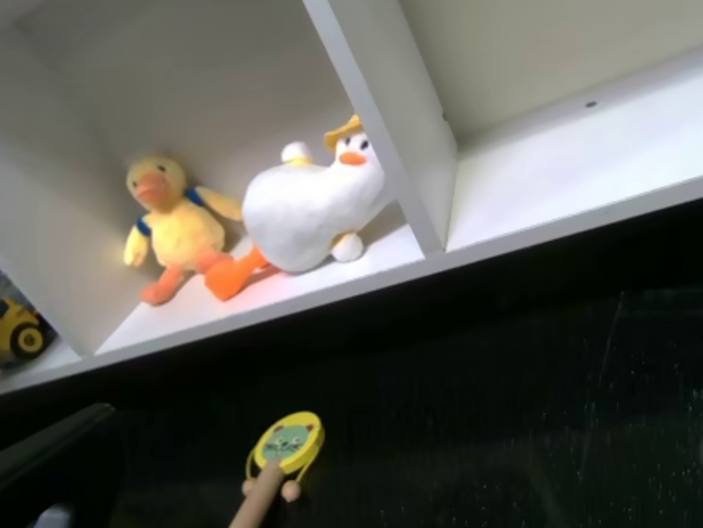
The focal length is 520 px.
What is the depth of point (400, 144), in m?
0.29
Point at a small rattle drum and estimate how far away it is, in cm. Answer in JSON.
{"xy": [286, 452], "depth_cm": 34.3}
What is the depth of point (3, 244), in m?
0.39
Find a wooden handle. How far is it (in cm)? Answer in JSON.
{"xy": [251, 516], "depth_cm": 30.7}
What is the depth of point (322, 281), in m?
0.35
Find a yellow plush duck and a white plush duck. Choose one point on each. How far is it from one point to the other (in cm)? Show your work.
Yellow plush duck: pixel (182, 232), depth ≈ 45.6 cm
White plush duck: pixel (314, 203), depth ≈ 34.0 cm
Gap across the image ≈ 13.0 cm
Depth gap = 45.6 − 34.0 = 11.6 cm
Distance = √(gap across the image² + depth gap²) = √(13.0² + 11.6²) = 17.4 cm
